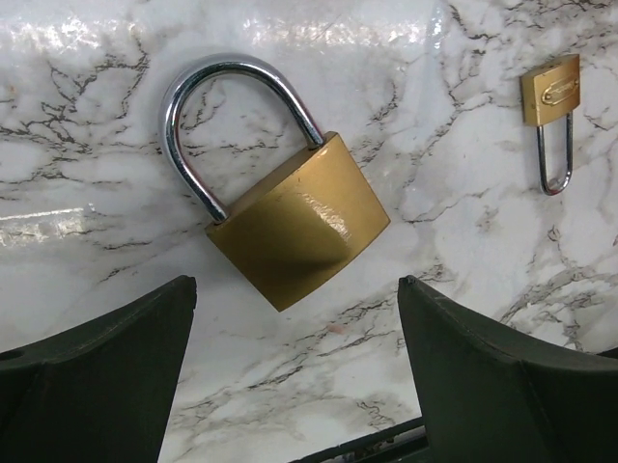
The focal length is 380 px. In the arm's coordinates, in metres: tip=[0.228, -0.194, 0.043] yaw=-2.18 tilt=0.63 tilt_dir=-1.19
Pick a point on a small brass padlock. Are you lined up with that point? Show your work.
Small brass padlock: pixel (550, 87)
Where the gripper would land, going straight down: (289, 275)
Gap right in the picture ≈ 0.139 m
Gap up in the picture ≈ 0.074 m
Picture right, in the arm's axes = (cos(yaw), sin(yaw)) = (cos(-2.18), sin(-2.18)) = (-0.572, -0.820)
Picture up, in the arm's axes = (-sin(yaw), cos(yaw)) = (0.820, -0.572)
Move = gap right × picture right + gap up × picture up = 0.139 × (-0.572, -0.820) + 0.074 × (0.820, -0.572) = (-0.019, -0.156) m
Target = tip + move = (0.228, -0.194) + (-0.019, -0.156) = (0.209, -0.350) m
Distance to move = √((-0.019)² + (-0.156)²) = 0.157 m
Lined up (within 0.02 m)? 0.157 ≥ 0.02, so no
